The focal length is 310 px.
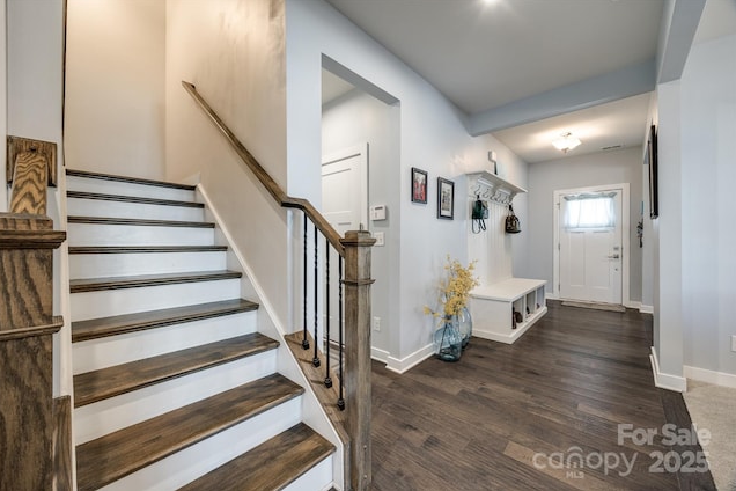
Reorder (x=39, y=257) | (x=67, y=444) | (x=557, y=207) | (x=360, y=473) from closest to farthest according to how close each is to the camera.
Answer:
(x=39, y=257) < (x=67, y=444) < (x=360, y=473) < (x=557, y=207)

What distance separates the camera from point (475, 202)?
3.62 metres

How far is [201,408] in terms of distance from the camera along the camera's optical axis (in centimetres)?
133

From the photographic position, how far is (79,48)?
2.84 metres

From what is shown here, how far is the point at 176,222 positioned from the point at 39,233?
5.56 ft

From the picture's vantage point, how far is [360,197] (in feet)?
9.56

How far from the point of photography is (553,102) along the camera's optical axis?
3.01 meters

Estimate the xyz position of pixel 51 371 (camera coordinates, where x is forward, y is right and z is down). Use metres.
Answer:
(0.61, -0.64, 0.25)

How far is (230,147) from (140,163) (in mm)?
1740

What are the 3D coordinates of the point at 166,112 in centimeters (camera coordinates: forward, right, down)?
(329, -219, -143)

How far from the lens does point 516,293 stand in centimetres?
347

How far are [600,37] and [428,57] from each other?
1.25 m

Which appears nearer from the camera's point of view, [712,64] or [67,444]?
[67,444]

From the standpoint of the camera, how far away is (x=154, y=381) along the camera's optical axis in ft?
4.04

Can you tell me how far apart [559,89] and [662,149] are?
44.5 inches

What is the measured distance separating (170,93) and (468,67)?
300 cm

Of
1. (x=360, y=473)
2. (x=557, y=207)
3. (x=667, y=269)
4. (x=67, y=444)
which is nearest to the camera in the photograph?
(x=67, y=444)

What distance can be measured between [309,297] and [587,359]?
2.64 metres

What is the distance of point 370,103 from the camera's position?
9.35 feet

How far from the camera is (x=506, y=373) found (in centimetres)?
249

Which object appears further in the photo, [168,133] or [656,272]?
[168,133]

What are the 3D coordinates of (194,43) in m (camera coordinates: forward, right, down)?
(2.71, -1.55, -1.80)

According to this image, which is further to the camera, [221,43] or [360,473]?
[221,43]
